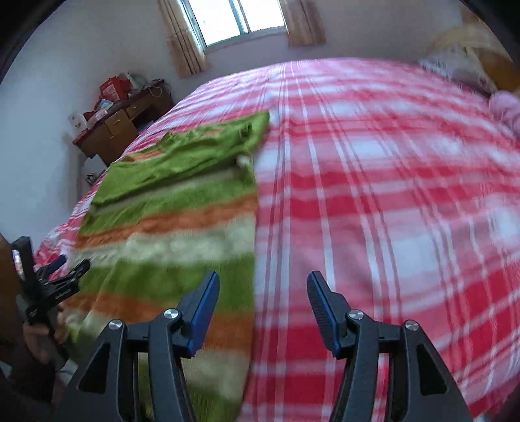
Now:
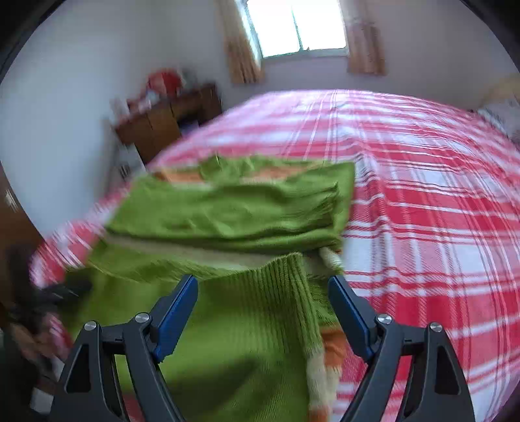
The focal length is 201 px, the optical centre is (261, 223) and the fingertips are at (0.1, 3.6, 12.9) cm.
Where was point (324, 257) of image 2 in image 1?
[239, 163]
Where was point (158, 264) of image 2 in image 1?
[134, 208]
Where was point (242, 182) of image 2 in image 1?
[188, 142]
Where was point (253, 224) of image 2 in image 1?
[196, 161]
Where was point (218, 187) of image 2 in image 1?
[172, 151]
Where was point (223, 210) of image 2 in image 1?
[176, 161]
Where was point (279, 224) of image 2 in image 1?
[212, 155]
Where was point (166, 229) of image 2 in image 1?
[138, 184]
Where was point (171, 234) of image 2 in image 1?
[142, 184]
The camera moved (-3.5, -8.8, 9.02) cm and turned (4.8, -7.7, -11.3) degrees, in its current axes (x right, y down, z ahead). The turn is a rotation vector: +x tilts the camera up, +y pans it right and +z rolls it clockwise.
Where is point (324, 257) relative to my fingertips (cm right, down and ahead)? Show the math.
Match in image 1: (239, 163)
Lens distortion: too large to triangulate
Depth ≈ 16.5 cm
Right of the camera ≈ 5.5 cm
Down from the camera ≈ 3.0 cm
From the fingertips = (right, down, depth) - fingertips = (5.5, 3.0, 16.5) - (0.1, 3.6, 12.9) = (5.4, -0.6, 3.6) cm
Between the fingers? no
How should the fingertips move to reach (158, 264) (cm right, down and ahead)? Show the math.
Match in image 1: (134, 208)
Lens distortion: too large to triangulate
Depth ≈ 21.2 cm
Right of the camera ≈ -12.3 cm
Down from the camera ≈ 4.9 cm
From the fingertips = (right, down, depth) - fingertips = (-12.3, 4.9, 21.2) - (0.1, 3.6, 12.9) = (-12.4, 1.3, 8.3) cm
Between the fingers? no
